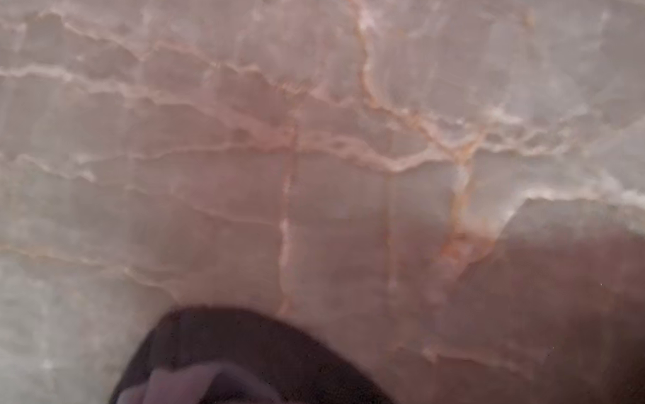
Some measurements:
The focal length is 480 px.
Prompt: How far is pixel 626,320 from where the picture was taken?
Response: Close to 12.4 centimeters.

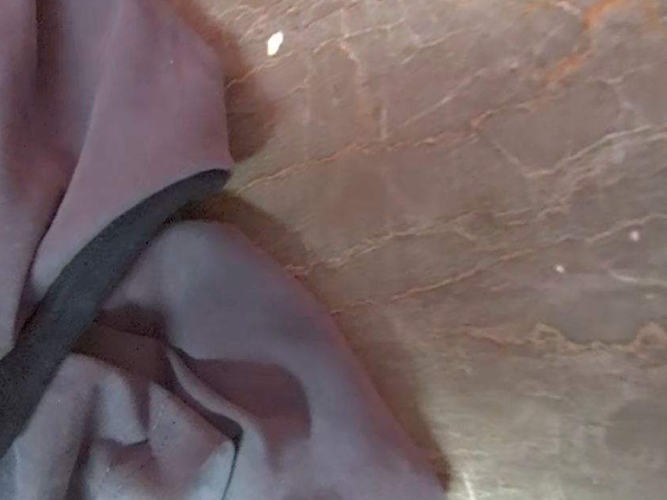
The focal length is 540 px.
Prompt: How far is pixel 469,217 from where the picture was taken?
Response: Close to 17.2 centimeters.

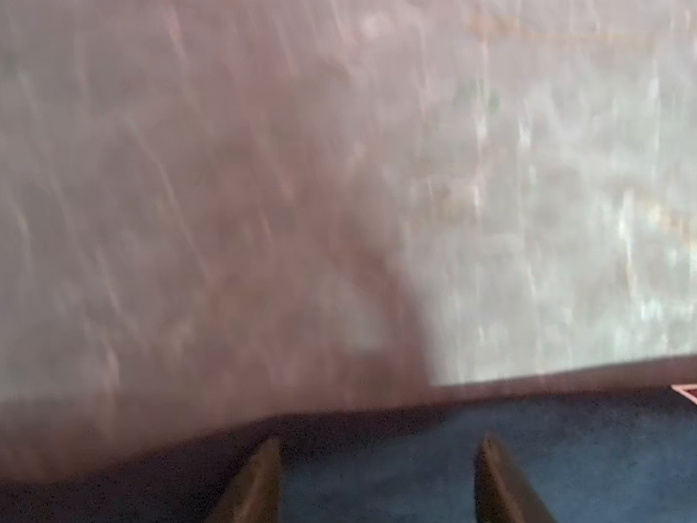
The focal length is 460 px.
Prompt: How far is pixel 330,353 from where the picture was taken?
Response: Close to 10.6 centimeters.

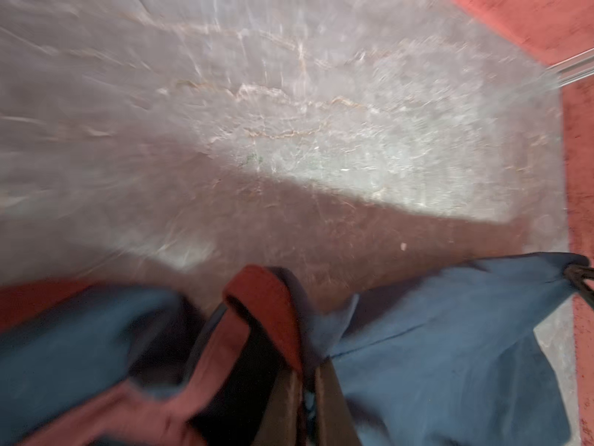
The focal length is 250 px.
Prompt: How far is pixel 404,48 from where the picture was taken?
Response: Close to 26.2 centimeters.

